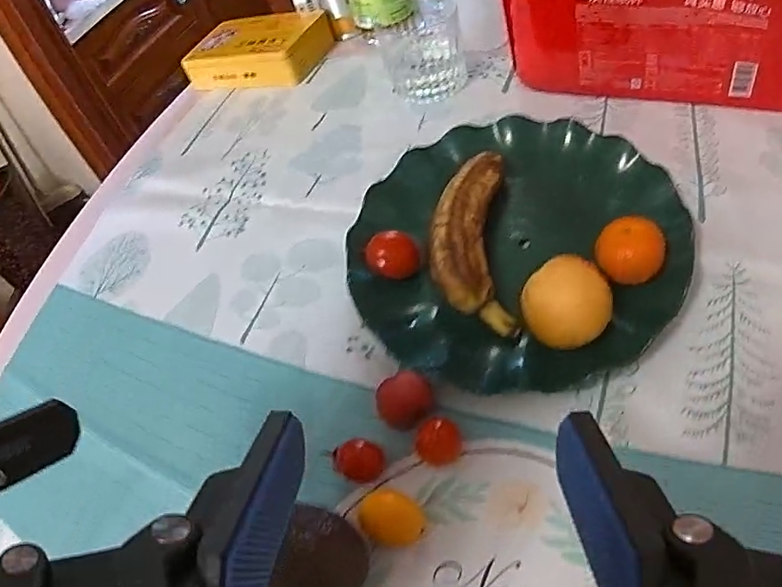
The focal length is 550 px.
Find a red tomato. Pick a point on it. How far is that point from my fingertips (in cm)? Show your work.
Where the fingertips would meet: at (434, 429), depth ≈ 12.9 cm
Red tomato: at (391, 254), depth ≈ 36.7 cm
Ahead = object depth − fingertip depth = 36.7 − 12.9 = 23.8 cm
Right of the fingertips ≈ -2.7 cm
Down from the fingertips ≈ -5.4 cm
Distance = √(ahead² + right² + down²) = √(23.8² + (-2.7)² + (-5.4)²) = 24.6 cm
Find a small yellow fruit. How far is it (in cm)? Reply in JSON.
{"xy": [391, 517], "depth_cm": 26.8}
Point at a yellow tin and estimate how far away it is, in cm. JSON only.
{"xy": [258, 49], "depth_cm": 57.8}
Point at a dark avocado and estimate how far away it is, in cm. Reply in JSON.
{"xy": [321, 567], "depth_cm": 23.4}
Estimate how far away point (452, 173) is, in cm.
42.9
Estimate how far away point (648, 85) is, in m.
0.44
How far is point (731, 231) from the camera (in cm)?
35.9
